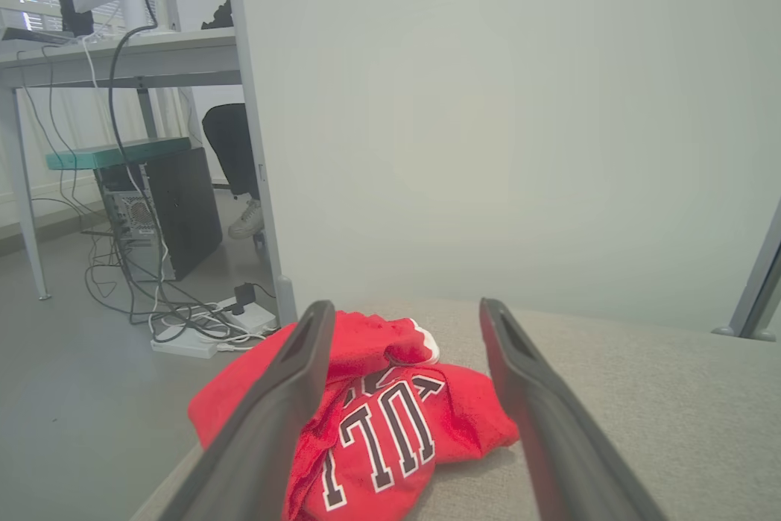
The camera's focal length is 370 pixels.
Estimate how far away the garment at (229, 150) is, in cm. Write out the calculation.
True size ~ 34.7 cm
Edges: (222, 105), (236, 194)
Size in the image = sqrt((236 - 222)**2 + (194 - 105)**2) = 90 px
Depth = focal length * true size / size in the image = 370 * 34.7 / 90 = 142.7 cm
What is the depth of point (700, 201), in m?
0.616
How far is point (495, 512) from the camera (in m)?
0.235
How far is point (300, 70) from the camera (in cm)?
68.3
